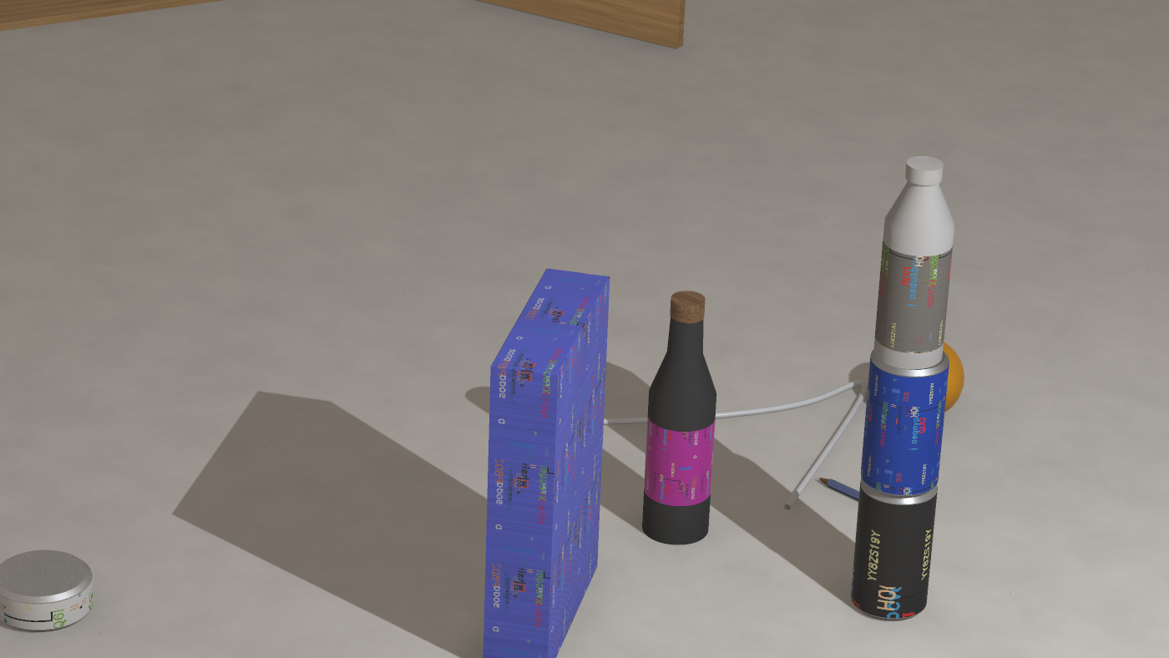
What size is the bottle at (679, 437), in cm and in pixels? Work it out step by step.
True size ≈ 23.8 cm
Endpoints: (674, 544), (688, 290)
Size in the image = √((688 - 674)² + (544 - 290)²) = 254 px
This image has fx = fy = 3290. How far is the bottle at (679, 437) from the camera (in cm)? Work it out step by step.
Distance from the camera = focal length × true size / size in the image = 3290 × 23.8 / 254 = 308.3 cm
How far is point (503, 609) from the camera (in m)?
2.718
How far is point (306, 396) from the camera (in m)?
3.172
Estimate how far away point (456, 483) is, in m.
3.029
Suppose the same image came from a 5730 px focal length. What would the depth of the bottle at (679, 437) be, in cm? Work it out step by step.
Distance from the camera = focal length × true size / size in the image = 5730 × 23.8 / 254 = 536.9 cm
